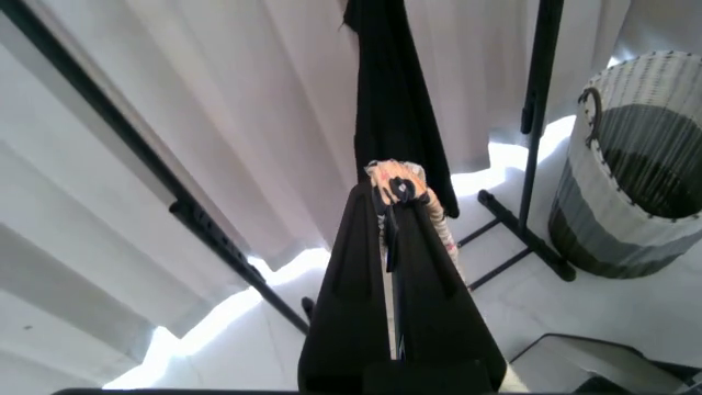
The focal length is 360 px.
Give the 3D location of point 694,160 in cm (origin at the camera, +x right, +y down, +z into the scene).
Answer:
(88.1, -9.3, 89.9)

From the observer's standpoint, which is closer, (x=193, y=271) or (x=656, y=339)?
(x=656, y=339)

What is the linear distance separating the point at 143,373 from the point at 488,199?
128.6cm

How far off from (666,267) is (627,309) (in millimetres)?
177

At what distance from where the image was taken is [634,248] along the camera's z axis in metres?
0.759

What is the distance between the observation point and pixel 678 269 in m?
0.969

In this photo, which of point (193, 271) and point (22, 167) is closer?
point (22, 167)

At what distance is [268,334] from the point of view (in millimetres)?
1141

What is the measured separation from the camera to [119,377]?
1149 mm

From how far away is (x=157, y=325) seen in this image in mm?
1169

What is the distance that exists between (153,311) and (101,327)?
0.139 m

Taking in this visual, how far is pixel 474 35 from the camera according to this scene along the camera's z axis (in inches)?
39.08

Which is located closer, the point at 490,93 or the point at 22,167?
the point at 22,167

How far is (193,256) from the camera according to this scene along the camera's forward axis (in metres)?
1.081

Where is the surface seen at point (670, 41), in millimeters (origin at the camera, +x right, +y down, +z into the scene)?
(1210, -585, 1329)

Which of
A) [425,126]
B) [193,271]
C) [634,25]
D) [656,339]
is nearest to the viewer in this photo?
[425,126]

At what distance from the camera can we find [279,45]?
30.93 inches

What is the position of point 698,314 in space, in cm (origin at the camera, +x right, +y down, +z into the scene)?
(88.4, 29.5, 89.5)

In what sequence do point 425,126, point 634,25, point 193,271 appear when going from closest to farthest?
point 425,126 → point 193,271 → point 634,25

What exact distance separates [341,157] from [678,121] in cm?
89.2

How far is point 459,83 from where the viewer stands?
42.67 inches

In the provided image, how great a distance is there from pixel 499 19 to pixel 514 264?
71.9cm

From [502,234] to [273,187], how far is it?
749 mm
